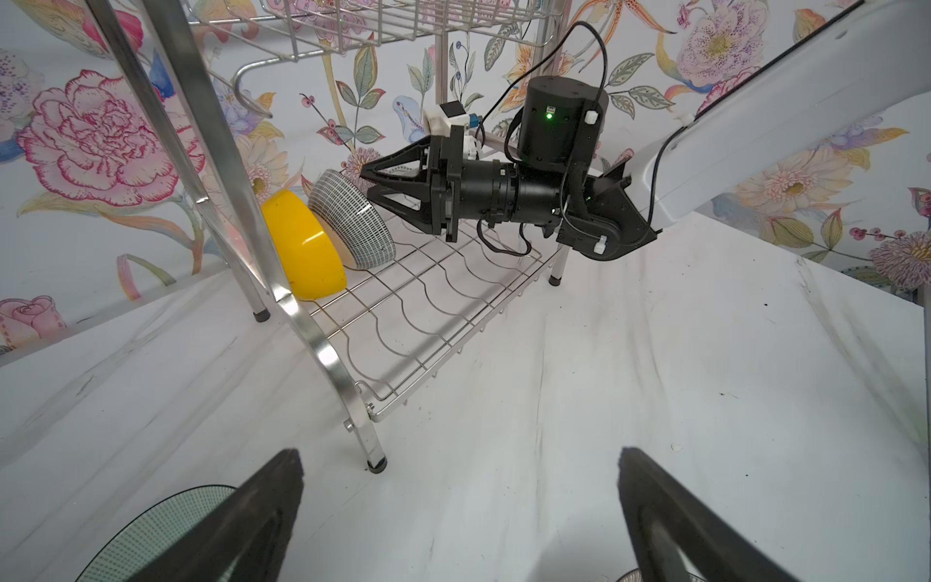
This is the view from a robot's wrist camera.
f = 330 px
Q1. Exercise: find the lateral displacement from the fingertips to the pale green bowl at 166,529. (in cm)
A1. 19.5 cm to the left.

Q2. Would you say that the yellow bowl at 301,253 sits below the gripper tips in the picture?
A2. No.

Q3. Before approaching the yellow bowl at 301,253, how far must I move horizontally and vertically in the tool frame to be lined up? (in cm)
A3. 13.9 cm to the left, 2.2 cm down.

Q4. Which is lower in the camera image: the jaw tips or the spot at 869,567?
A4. The spot at 869,567.

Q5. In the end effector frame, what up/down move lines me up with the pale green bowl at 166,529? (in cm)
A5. 14.9 cm down.

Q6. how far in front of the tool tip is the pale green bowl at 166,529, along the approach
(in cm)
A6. 6.7 cm.

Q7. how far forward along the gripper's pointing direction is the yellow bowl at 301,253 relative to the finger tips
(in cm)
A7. 21.3 cm.

